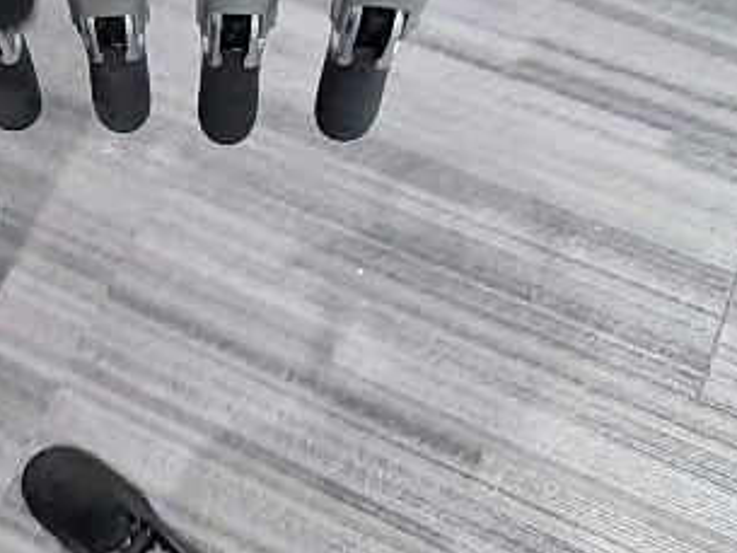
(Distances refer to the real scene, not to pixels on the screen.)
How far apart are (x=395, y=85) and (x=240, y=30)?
53.6cm

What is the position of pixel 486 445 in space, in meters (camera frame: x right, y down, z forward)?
(0.088, 0.131, 0.629)

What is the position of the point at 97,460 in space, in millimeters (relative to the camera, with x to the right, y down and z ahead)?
(-211, 147, 575)

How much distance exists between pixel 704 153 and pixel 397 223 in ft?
0.84

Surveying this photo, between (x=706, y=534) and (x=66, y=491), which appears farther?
(x=706, y=534)

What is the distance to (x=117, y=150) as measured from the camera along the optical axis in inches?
25.72

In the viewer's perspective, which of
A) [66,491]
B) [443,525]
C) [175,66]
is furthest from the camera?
[175,66]

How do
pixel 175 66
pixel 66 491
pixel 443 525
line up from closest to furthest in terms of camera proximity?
pixel 66 491
pixel 443 525
pixel 175 66

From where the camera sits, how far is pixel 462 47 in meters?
0.72

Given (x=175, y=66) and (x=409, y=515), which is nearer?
(x=409, y=515)

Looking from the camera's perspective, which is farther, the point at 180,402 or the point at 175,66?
the point at 175,66

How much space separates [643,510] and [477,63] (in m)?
0.39

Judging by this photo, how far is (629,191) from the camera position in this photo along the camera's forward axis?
2.318 ft

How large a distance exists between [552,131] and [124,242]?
0.38 m

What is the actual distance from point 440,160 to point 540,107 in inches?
3.82

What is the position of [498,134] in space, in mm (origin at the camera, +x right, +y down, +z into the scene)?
(105, -121, 706)

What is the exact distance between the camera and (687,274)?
0.69 metres

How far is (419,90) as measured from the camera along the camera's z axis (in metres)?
0.71

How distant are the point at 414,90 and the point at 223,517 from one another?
1.313 ft

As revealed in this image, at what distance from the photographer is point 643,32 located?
29.57 inches

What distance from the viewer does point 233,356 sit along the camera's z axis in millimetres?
617

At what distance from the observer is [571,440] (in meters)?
0.64

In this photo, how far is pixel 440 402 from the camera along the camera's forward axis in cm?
63.2
